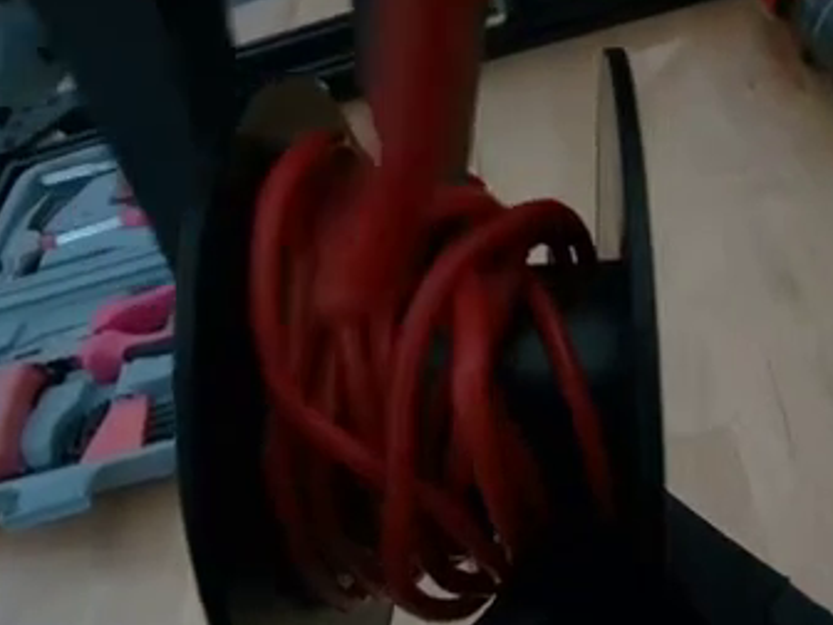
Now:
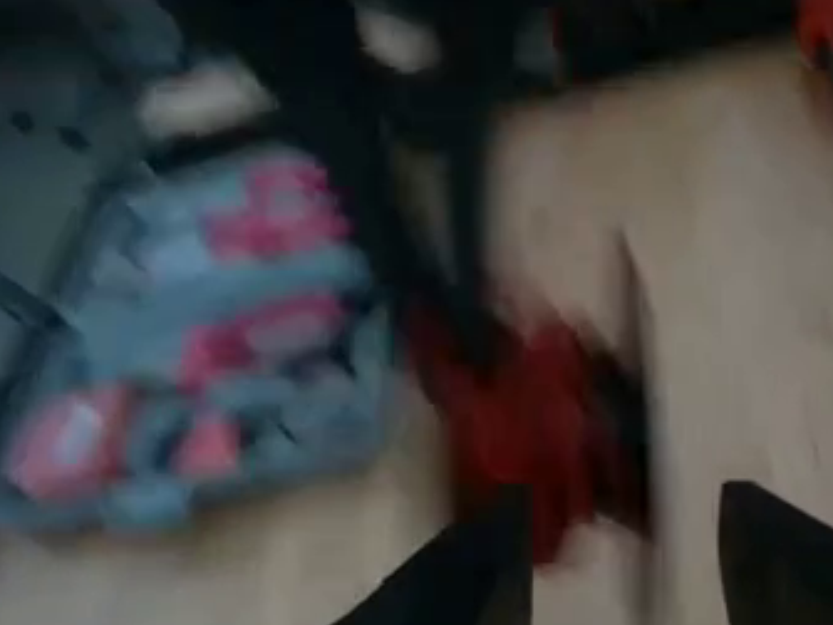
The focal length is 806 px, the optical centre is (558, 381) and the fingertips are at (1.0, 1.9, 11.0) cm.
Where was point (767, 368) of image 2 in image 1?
[730, 333]
